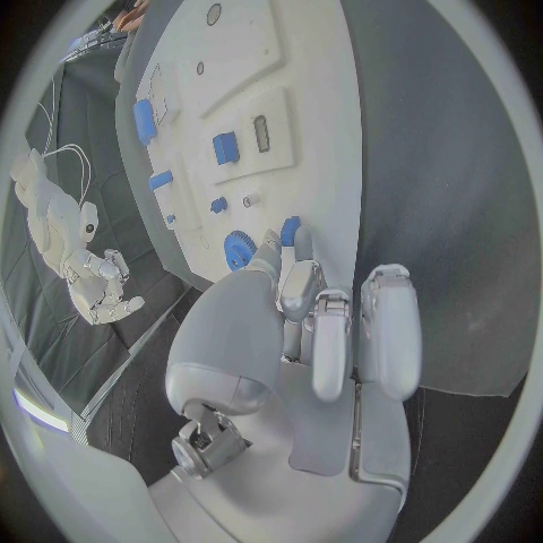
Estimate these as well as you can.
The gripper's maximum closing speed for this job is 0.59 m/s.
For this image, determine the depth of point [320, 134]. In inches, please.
Roughly 3.6 inches
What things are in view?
Robot hands, blue parts, white board, dark floor
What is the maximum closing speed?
The maximum closing speed is 0.59 m/s.
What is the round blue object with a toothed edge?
A blue gear
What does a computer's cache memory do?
Stores frequently used data for fast access
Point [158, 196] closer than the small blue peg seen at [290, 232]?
No
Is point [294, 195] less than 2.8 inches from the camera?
No
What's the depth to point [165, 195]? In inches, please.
Roughly 9.1 inches
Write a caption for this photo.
A robot hand reaches toward blue parts on a white board.
